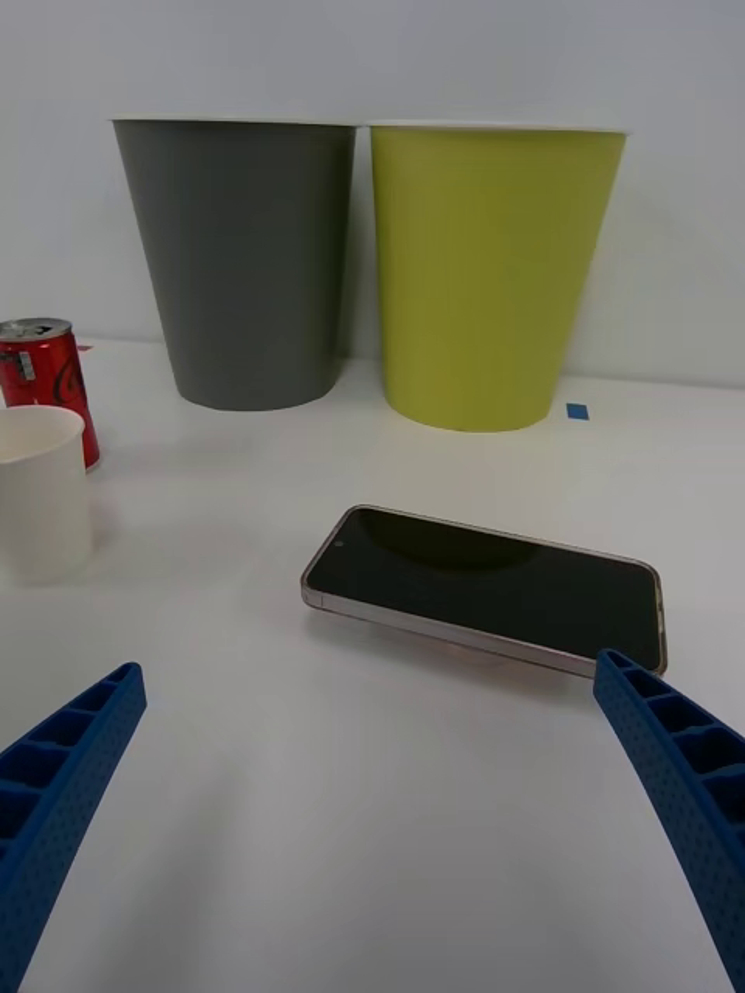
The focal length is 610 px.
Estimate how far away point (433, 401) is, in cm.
52.1
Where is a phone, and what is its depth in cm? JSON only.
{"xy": [485, 585], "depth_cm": 28.5}
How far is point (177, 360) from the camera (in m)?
0.554
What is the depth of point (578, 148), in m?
0.403
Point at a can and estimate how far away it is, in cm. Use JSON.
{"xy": [45, 385], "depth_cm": 39.8}
